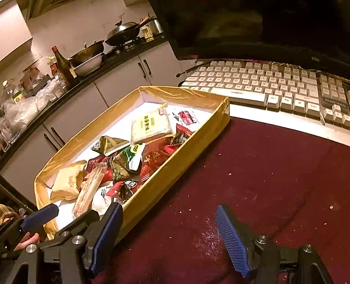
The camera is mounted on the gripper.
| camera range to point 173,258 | 5.5 inches. |
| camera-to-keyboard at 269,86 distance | 10.8 inches. |
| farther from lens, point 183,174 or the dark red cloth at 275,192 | Point 183,174. |
